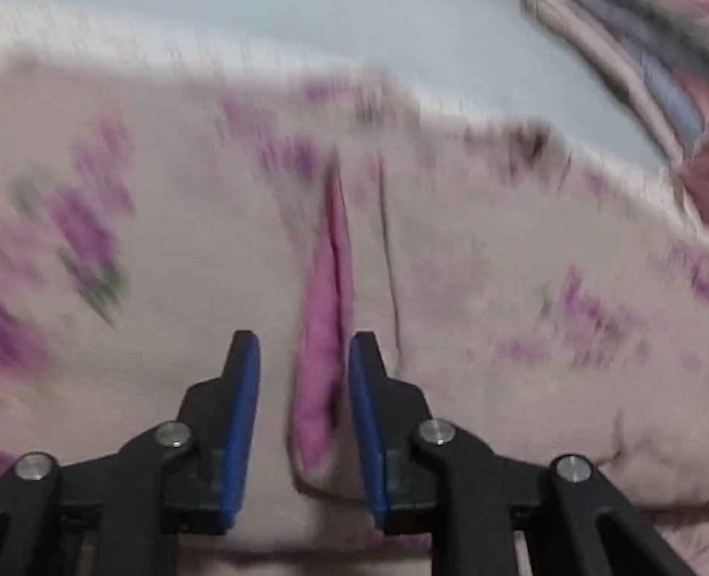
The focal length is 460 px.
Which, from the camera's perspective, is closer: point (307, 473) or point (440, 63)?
point (307, 473)

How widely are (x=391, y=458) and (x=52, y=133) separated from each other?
0.175 metres

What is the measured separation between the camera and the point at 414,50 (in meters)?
0.490

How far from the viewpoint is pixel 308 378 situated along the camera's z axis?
0.450 feet

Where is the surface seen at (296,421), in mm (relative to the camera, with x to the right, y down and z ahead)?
(-16, 38, 128)

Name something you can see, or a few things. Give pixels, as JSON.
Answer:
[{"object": "mauve floral padded garment", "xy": [585, 299]}]

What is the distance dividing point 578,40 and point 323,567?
1.061 metres

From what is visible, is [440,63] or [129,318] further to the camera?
[440,63]

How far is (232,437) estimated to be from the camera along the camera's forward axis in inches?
3.13

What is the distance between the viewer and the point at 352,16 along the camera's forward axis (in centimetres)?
50.4

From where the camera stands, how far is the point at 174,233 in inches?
5.97

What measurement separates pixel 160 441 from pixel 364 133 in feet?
0.661

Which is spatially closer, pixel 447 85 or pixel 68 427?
pixel 68 427

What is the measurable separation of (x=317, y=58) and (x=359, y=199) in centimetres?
27.4

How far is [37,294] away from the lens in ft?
0.387

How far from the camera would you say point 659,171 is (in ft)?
1.783

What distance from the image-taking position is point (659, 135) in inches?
23.98

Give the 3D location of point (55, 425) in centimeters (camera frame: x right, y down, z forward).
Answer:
(-7.8, 3.9, 10.2)
